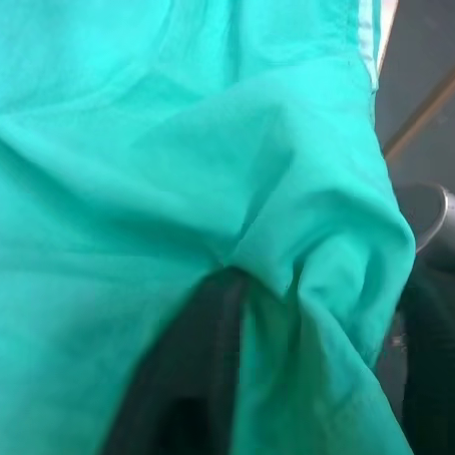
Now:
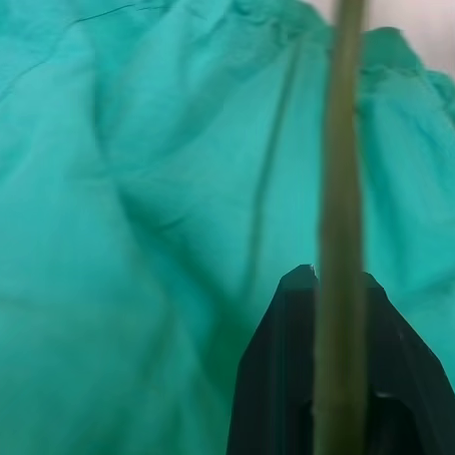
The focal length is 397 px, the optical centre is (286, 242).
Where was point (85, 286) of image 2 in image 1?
out of view
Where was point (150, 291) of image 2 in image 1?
out of view
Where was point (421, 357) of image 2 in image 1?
on the gripper
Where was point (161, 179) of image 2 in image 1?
out of view
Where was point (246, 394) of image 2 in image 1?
on the gripper
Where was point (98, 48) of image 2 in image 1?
out of view
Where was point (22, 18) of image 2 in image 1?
out of view
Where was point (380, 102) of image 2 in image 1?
out of view
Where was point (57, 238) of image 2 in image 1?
out of view
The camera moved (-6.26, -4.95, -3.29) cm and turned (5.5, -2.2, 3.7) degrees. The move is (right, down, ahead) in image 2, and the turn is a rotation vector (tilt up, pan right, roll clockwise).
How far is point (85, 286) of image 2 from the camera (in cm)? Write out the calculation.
In image 1: out of view, so can't triangulate
Estimated depth ≈ 11.5 cm
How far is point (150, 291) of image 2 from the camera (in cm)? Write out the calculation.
In image 1: out of view, so can't triangulate
Estimated depth ≈ 12.0 cm
